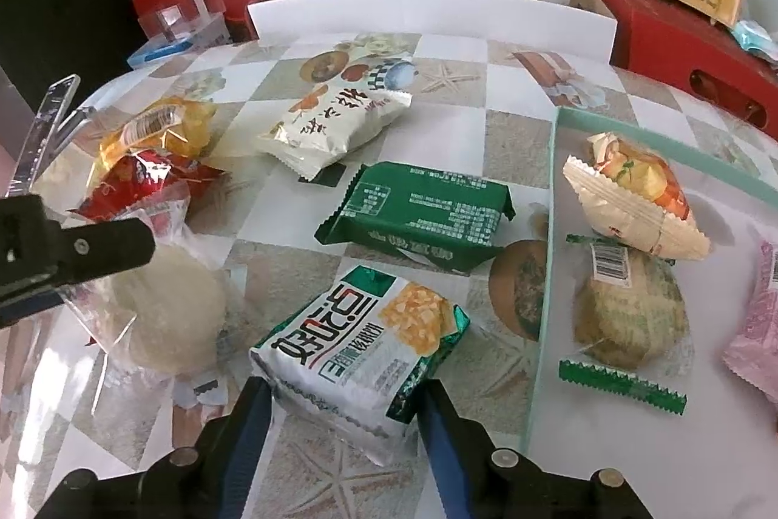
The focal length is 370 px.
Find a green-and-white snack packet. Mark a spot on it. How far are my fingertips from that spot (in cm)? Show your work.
Where the fingertips would meet: pixel (342, 391), depth ≈ 12.9 cm
Green-and-white snack packet: pixel (363, 340), depth ≈ 11.2 cm
Forward = object depth − fingertip depth = 11.2 − 12.9 = -1.7 cm
Right of the fingertips ≈ 0.6 cm
Down from the fingertips ≈ -2.1 cm
Straight-line distance = √(forward² + right² + down²) = √((-1.7)² + 0.6² + (-2.1)²) = 2.8 cm
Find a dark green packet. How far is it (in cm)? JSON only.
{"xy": [417, 217], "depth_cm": 14.9}
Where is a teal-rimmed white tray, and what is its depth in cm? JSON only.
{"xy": [551, 223], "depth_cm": 14.1}
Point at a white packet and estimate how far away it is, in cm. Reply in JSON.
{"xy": [334, 122], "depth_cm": 20.1}
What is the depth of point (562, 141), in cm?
17.5
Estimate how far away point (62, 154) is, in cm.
25.3
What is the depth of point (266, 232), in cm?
19.1
